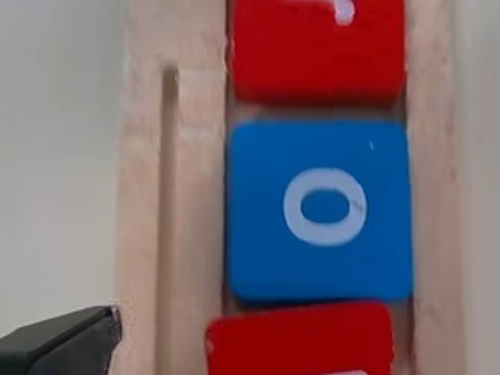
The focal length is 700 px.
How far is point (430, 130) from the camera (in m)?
0.134
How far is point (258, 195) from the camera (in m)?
0.117
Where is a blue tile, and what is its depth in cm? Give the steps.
Position in the image: (320, 190)
Edges: (228, 211), (410, 211)
Size in the image = 410 - 228 = 182 px
Real size: about 3.0 cm
Depth = focal length * real size / size in the image = 700 * 3.0 / 182 = 11.5 cm
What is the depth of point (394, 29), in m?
0.128
